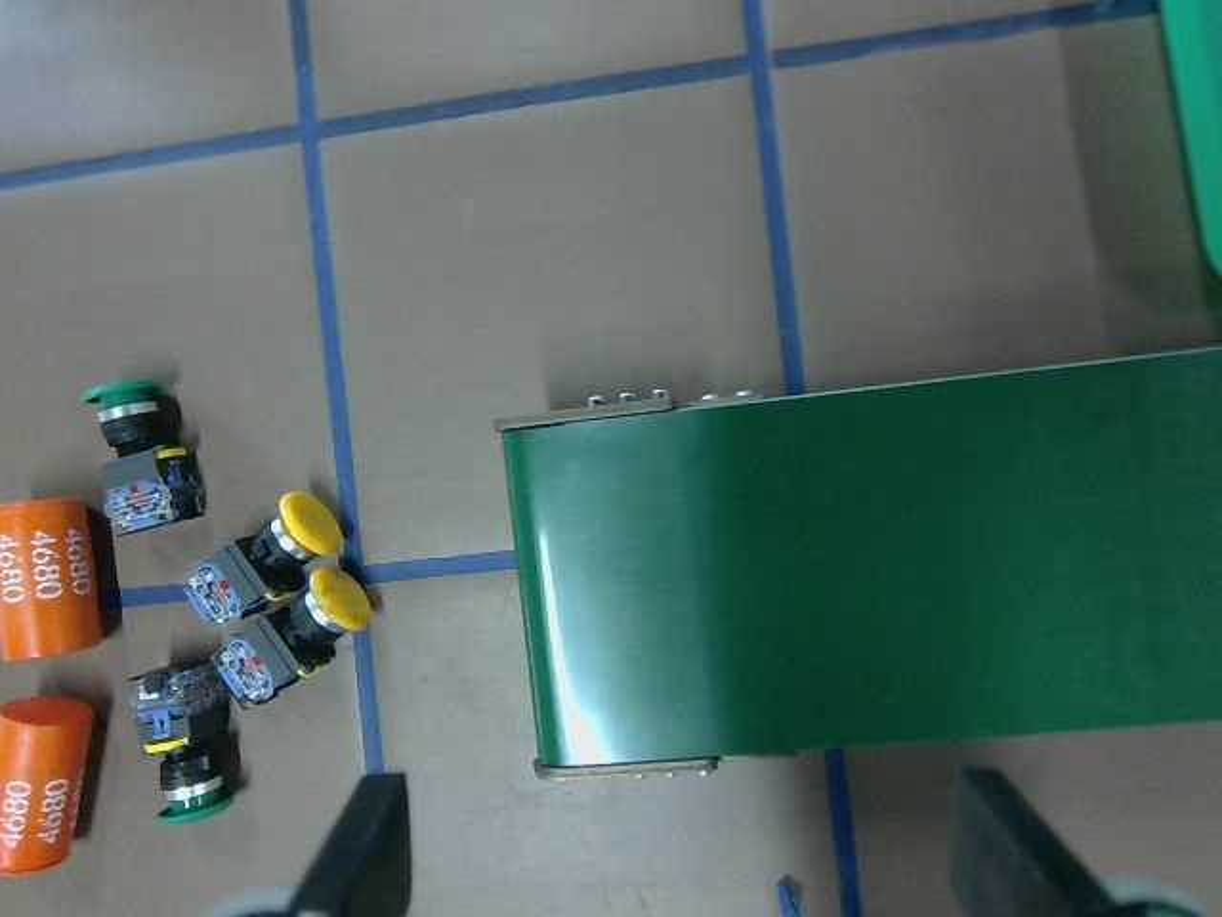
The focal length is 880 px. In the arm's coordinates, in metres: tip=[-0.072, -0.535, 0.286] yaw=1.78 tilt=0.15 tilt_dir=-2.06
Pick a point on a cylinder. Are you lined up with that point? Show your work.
Cylinder: pixel (48, 577)
Where the gripper would land: (705, 591)
Error right in the image ≈ -0.337 m
Error up in the image ≈ -0.001 m
Image right, in the arm's axes = (cos(yaw), sin(yaw)) = (cos(1.78), sin(1.78)) = (-0.208, 0.978)
Image up, in the arm's axes = (-sin(yaw), cos(yaw)) = (-0.978, -0.208)
Move = error right × image right + error up × image up = -0.337 × (-0.208, 0.978) + (-0.001) × (-0.978, -0.208) = (0.071, -0.329) m
New position = tip + move = (-0.072, -0.535) + (0.071, -0.329) = (-0.001, -0.864) m
Length of the move = √(0.071² + (-0.329)²) = 0.337 m
Lined up (within 0.02 m)? 0.337 ≥ 0.02, so no
